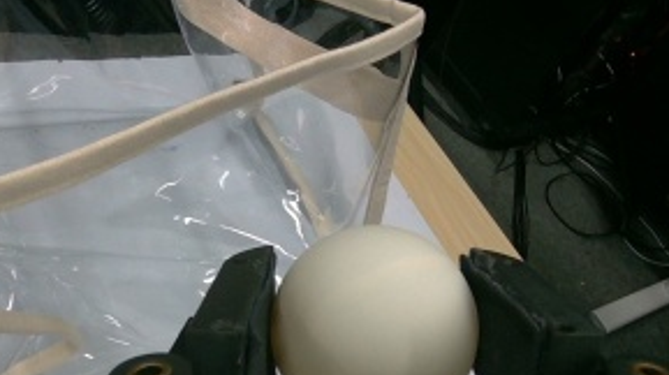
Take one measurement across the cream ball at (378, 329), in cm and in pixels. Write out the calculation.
Actual span ≈ 3.6 cm
Opposite edges: (274, 329), (478, 329)
Span in pixels = 478 - 274 = 204 px
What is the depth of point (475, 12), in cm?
137.5
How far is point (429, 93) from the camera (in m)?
1.540
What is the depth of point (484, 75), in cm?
148.3
